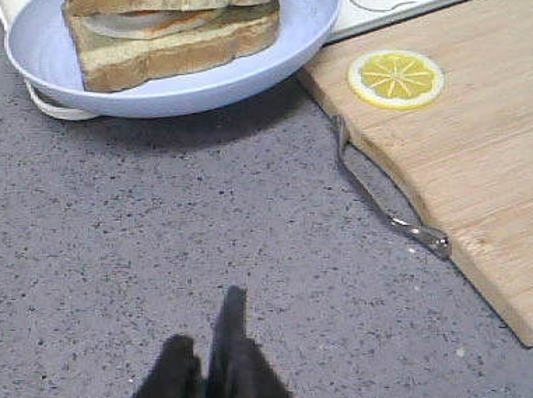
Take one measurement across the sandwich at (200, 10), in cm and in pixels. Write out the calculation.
Actual size ≈ 14.7 cm
Opposite edges: (64, 22), (277, 4)
Size in the image = √((277 − 64)² + (22 − 4)²) = 214 px
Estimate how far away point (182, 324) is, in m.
0.347
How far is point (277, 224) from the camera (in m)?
0.386
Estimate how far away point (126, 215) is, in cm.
39.9
